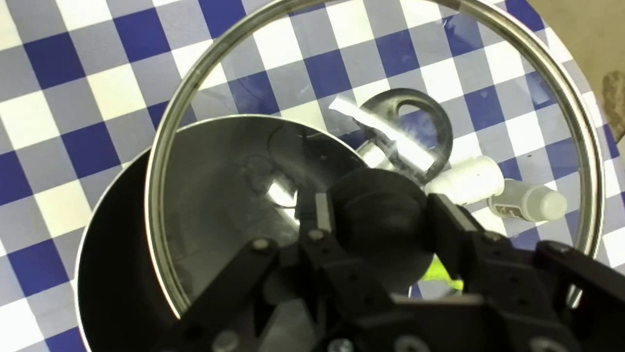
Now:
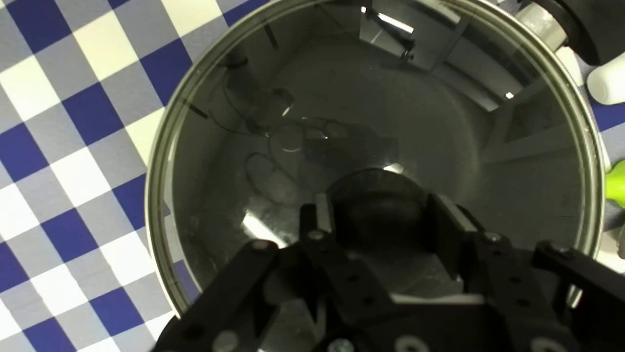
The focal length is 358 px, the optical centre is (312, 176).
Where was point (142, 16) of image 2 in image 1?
[71, 100]
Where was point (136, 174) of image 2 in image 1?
[38, 241]
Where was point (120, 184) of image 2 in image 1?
[18, 250]
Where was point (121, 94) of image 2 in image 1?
[37, 165]
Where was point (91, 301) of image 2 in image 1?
out of view
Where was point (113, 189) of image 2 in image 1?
[9, 255]
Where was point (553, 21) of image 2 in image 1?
[385, 159]
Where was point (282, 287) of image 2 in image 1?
on the gripper
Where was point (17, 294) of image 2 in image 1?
out of view
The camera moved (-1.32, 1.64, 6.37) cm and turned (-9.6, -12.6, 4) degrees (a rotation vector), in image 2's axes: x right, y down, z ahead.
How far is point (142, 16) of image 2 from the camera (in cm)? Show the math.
Same point in image 1: (71, 100)
Lens distortion: small
Corrected for the turn = (71, 100) rotated by (9.6, 12.6, -4) degrees = (158, 61)
Disparity in y = 61 − 16 = 45 px
Pixels from centre = 61 − 176 = -115 px
Depth = (focal length × move down − pixels from centre × move ahead) ÷ disparity = (358 × 1.64 − (-115) × 6.37) ÷ 45 = (587.12 − (-732.55)) ÷ 45 = 1319.67 ÷ 45 = 29.3 cm
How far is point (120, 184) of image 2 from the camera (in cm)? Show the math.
Same point in image 1: (18, 250)
Lens distortion: small
Corrected for the turn = (18, 250) rotated by (9.6, 12.6, -4) degrees = (139, 198)
Disparity in x = 139 − 120 = 19 px
Pixels from centre = 139 − 312 = -173 px
Depth = (focal length × move right − pixels from centre × move ahead) ÷ disparity = (358 × (-1.32) − (-173) × 6.37) ÷ 19 = (-472.56 − (-1102.01)) ÷ 19 = 629.45 ÷ 19 = 33.1 cm
